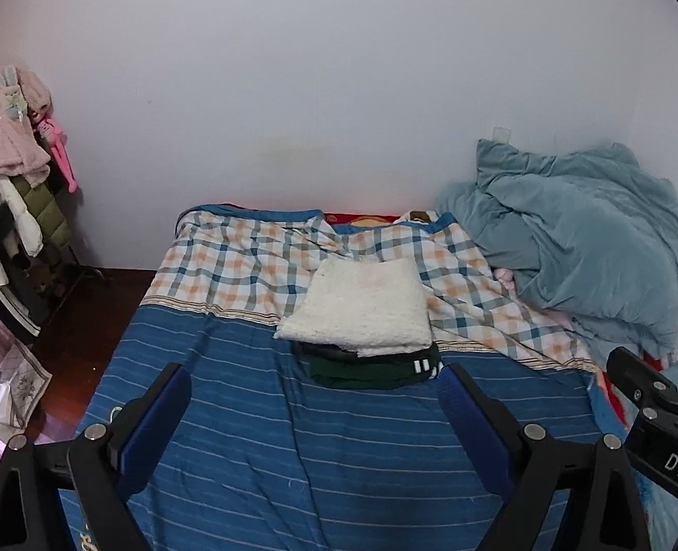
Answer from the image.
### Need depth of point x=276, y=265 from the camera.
Somewhere near 0.967m.

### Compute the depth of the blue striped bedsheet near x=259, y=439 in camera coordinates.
About 0.571m from the camera.

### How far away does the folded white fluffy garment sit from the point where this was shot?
Roughly 0.647m from the viewpoint.

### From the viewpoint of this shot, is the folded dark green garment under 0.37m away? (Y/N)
N

